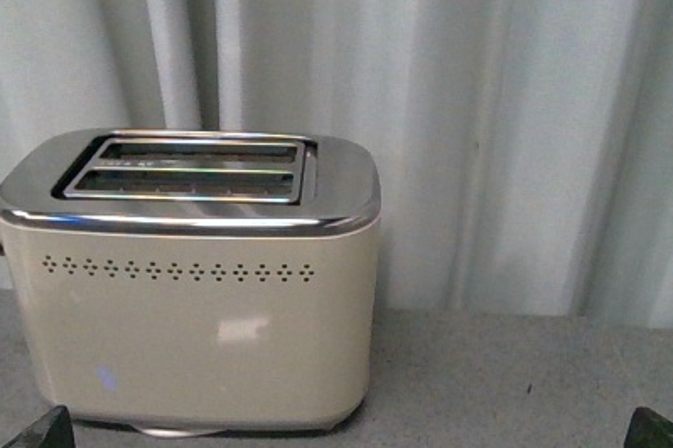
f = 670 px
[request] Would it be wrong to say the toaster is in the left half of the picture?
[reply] no
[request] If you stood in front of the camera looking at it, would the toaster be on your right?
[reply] yes
